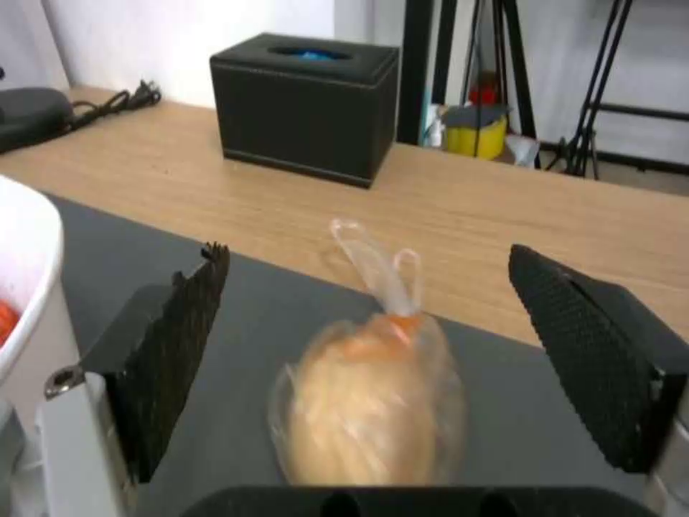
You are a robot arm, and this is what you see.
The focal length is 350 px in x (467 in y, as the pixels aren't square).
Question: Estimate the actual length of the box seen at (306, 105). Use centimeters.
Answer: Roughly 21 cm

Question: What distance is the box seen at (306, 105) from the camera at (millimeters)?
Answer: Roughly 370 mm

